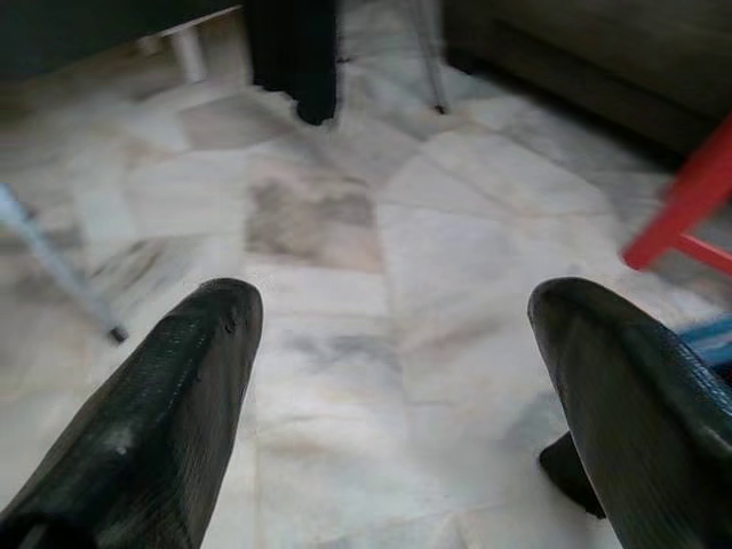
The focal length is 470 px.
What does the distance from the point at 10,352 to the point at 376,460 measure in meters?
0.700

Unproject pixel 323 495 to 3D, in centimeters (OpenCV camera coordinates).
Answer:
(-7.9, 36.5, 74.9)

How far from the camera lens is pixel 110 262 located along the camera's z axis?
3.188 ft

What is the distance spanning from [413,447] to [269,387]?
0.279 m

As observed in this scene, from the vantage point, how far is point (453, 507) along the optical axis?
76.5 centimetres

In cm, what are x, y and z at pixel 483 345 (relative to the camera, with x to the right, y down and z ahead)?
(22.1, 14.9, 92.3)

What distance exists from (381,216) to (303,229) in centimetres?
18.7

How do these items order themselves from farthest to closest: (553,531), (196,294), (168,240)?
(168,240) → (553,531) → (196,294)

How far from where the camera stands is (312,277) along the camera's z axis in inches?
38.74

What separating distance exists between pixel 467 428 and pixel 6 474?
2.536 ft

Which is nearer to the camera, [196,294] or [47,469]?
[47,469]

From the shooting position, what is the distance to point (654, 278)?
3.514 ft

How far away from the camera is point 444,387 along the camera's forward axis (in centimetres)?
86.9

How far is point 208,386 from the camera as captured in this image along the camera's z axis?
69mm

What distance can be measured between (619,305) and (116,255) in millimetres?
1078

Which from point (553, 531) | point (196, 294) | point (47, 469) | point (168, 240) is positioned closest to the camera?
point (47, 469)

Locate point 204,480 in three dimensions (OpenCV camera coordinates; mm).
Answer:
(-26, 32, 70)

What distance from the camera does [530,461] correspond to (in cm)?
82.1

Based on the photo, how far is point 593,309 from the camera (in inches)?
3.26

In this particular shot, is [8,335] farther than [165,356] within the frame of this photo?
Yes

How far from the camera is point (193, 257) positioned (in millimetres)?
992

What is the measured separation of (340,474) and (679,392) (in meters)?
0.786
